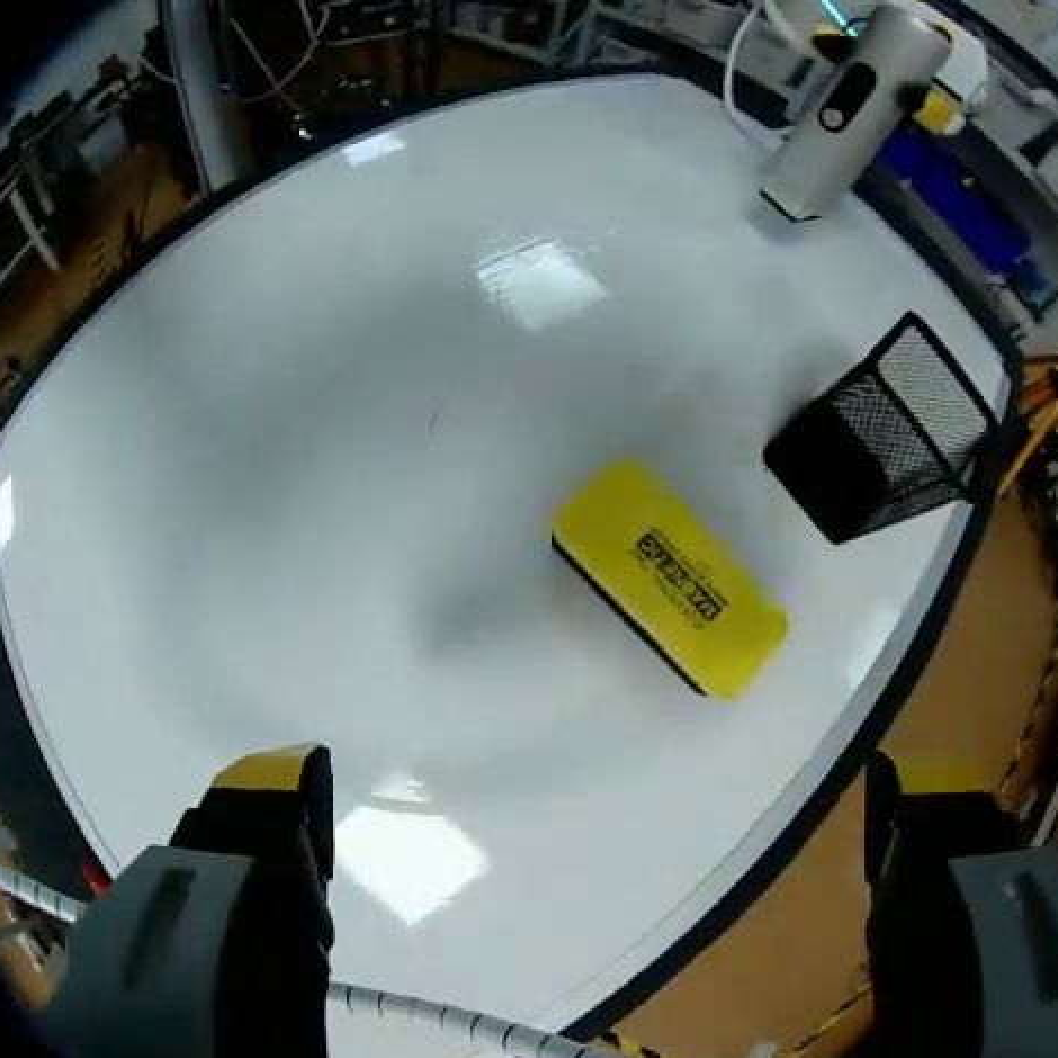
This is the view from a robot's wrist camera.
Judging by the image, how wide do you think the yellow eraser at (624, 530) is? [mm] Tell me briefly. roughly 52 millimeters
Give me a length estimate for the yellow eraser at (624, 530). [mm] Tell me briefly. Estimated 107 millimeters.
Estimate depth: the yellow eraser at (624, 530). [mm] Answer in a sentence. It's 195 millimeters away.
